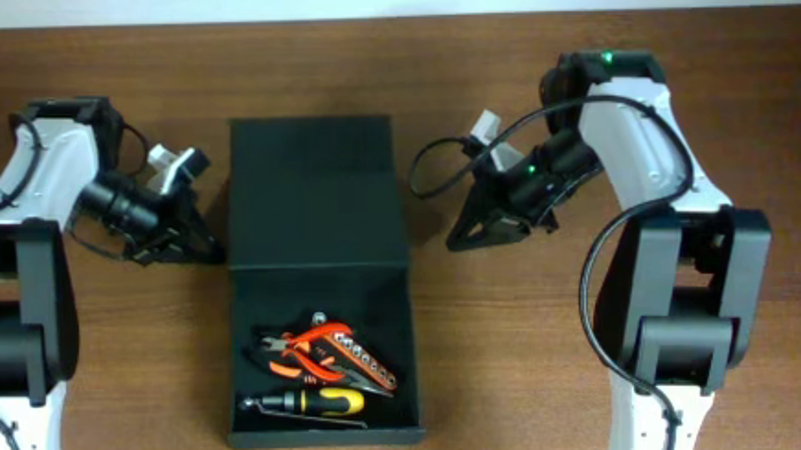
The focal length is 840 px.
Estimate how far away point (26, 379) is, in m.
0.618
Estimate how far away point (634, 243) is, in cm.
58.7
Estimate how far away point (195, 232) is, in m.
0.939
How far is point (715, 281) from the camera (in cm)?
63.2
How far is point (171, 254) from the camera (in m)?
0.893
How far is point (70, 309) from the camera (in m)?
0.643
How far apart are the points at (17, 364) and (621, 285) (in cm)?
44.5
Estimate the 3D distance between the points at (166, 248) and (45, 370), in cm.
29.5
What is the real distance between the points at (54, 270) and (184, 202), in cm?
29.4
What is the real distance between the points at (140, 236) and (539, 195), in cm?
40.9
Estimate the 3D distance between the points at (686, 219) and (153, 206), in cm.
50.7
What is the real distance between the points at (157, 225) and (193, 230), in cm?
6.8
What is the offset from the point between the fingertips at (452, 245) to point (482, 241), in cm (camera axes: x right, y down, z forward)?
2.3, -0.2, -4.2
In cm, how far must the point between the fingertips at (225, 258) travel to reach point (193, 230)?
4.8
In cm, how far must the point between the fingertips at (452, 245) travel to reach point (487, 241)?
5.1
